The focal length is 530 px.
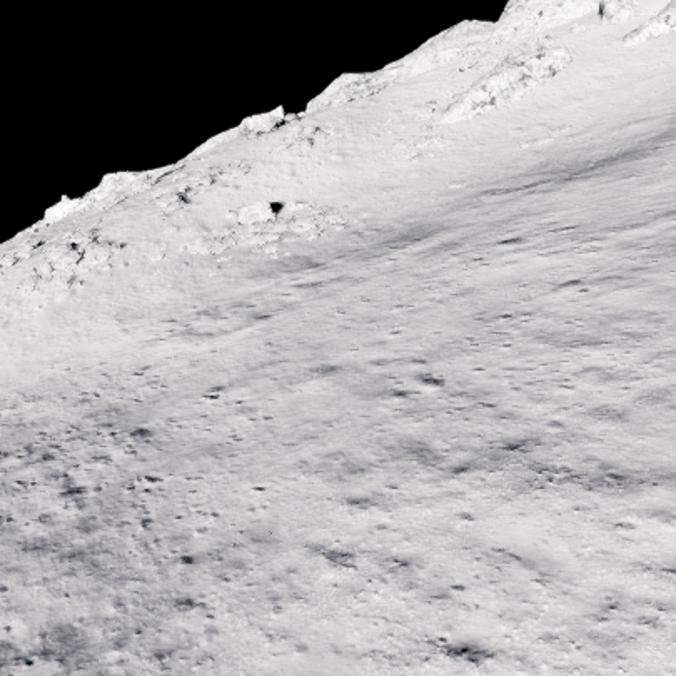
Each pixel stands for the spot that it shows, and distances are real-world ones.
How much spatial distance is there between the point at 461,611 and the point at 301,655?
2.83 meters

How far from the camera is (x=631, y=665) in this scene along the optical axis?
7009 mm

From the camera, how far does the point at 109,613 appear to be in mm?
11021

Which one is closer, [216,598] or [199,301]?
[216,598]

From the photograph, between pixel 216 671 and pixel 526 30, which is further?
pixel 526 30

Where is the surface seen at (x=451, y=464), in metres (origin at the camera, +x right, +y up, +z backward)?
(2.58, -2.89, -11.78)

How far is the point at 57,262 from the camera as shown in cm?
4110

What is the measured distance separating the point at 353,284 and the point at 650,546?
58.5 feet

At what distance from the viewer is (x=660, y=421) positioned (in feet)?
35.4

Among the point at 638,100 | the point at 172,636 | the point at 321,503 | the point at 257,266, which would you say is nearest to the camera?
the point at 172,636

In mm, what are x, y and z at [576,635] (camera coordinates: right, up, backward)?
(3621, -4505, -7617)

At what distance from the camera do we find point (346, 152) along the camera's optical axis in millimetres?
44795

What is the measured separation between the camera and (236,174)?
45477 millimetres

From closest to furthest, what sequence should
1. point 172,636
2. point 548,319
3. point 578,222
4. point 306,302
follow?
point 172,636, point 548,319, point 578,222, point 306,302

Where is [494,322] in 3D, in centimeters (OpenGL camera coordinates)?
(496, 44, -1661)

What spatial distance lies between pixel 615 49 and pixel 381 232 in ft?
96.2

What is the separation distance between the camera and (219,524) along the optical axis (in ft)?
40.9

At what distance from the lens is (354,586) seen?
9.73 meters

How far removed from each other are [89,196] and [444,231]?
4351 centimetres

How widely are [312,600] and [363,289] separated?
50.9ft

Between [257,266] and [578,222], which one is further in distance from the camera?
[257,266]

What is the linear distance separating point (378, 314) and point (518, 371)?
7.29 metres

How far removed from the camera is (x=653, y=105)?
3489 centimetres
